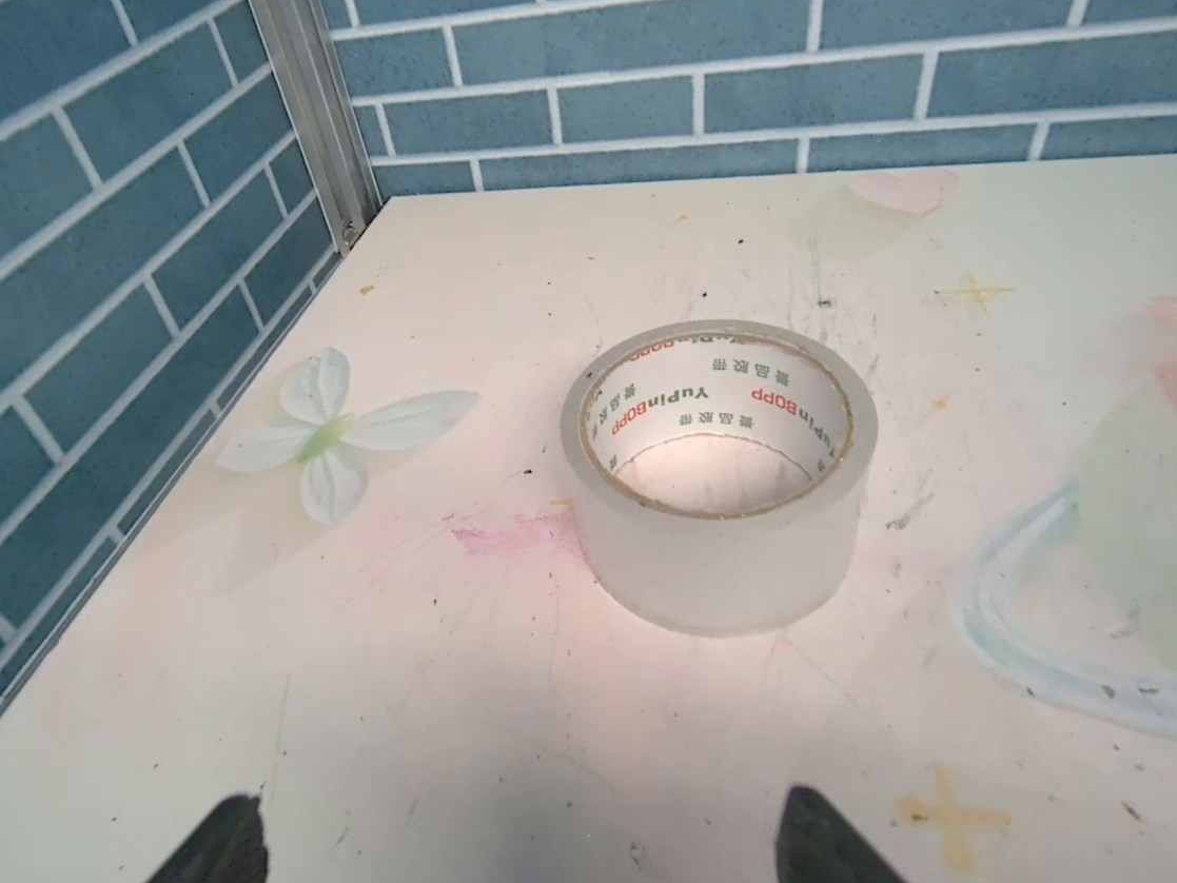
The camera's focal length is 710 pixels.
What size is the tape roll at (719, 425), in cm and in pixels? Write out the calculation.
Physical size ≈ 10.0 cm
Opposite edges: (719, 321), (719, 633)
Apparent size = 633 - 321 = 312 px
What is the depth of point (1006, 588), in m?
0.213
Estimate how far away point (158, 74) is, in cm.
38.1
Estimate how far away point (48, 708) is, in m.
0.246
